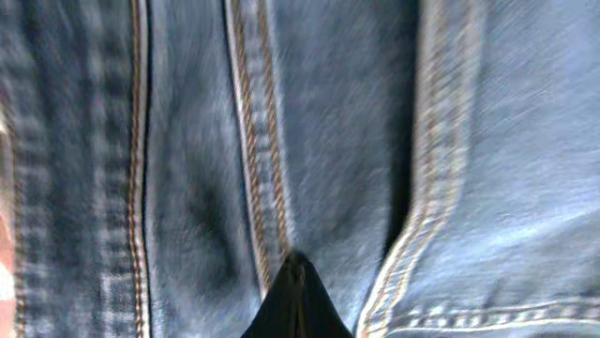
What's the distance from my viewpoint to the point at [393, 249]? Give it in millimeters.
I'd estimate 122 mm.
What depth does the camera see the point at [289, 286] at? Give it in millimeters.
75 mm, roughly.
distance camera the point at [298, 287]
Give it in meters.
The point at [298, 287] sits about 0.075 m away.
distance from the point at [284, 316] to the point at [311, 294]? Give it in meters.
About 0.010 m.
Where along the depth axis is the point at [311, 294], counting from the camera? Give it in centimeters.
The camera is 7.1 cm from the point at [311, 294].
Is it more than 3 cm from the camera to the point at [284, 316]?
Yes
